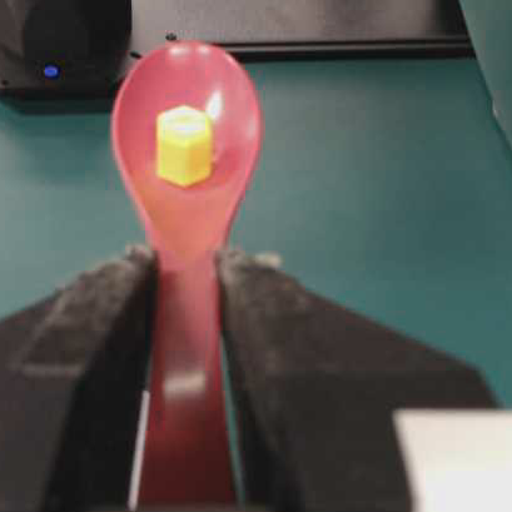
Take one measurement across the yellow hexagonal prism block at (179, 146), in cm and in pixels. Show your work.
Actual size ≈ 1.3 cm
Endpoints: (157, 146), (212, 146)
Apparent size = 212 - 157 = 55 px
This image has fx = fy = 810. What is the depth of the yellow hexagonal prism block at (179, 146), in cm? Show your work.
Depth = focal length · actual size / apparent size = 810 · 1.3 / 55 = 19.1 cm
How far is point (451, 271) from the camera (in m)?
0.545
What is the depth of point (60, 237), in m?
0.544
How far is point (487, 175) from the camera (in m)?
0.609
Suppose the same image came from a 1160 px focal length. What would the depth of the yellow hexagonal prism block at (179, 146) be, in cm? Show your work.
Depth = focal length · actual size / apparent size = 1160 · 1.3 / 55 = 27.4 cm
